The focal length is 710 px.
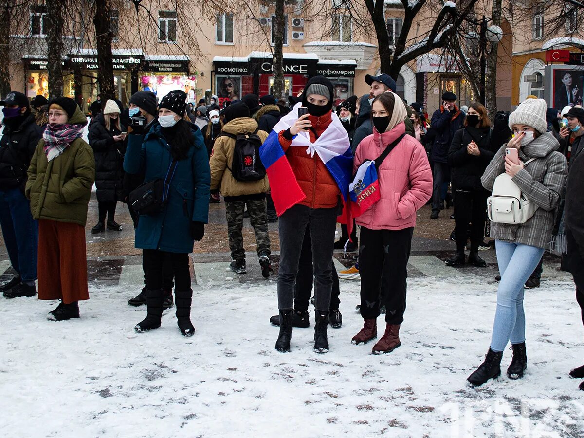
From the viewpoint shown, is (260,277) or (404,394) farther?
(260,277)

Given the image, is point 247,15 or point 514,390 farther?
point 247,15

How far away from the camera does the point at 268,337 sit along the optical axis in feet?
19.4

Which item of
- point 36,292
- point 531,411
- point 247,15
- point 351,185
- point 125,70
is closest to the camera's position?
point 531,411

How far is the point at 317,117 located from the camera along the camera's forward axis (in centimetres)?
542

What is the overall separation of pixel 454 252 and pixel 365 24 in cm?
1125

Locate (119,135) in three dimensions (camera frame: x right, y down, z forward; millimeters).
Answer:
(-2694, -1311, 11023)

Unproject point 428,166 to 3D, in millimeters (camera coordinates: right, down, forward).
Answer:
(1077, -411, 5551)

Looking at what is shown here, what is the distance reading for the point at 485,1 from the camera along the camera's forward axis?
2977 centimetres

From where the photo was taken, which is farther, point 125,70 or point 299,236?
point 125,70

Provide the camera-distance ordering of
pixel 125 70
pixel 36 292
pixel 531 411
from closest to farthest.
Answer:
1. pixel 531 411
2. pixel 36 292
3. pixel 125 70

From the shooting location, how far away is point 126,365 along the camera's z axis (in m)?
5.19

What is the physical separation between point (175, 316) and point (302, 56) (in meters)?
28.4

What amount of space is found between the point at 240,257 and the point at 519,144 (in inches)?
163

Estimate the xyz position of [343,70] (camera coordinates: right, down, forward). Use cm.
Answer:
(249, -721, 3422)

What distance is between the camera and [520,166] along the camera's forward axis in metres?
4.85

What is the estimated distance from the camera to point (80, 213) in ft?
21.0

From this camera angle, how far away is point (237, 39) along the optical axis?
113ft

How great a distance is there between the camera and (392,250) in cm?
549

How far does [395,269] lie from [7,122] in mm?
4283

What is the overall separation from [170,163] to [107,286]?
7.83ft

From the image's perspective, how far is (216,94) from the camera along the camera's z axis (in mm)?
33750

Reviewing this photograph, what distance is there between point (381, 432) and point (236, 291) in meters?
3.64
